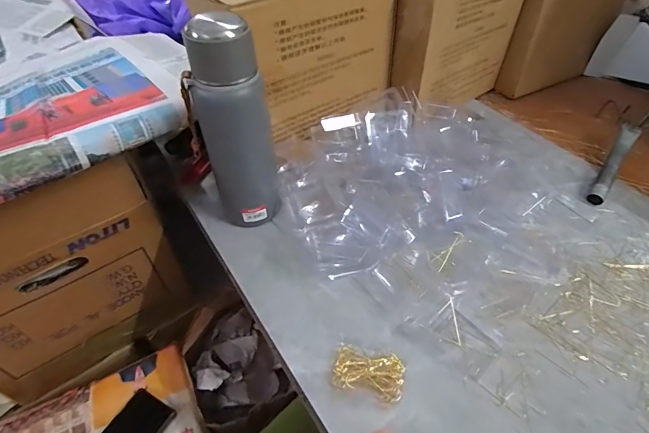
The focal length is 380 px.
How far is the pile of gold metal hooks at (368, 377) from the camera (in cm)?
39.0
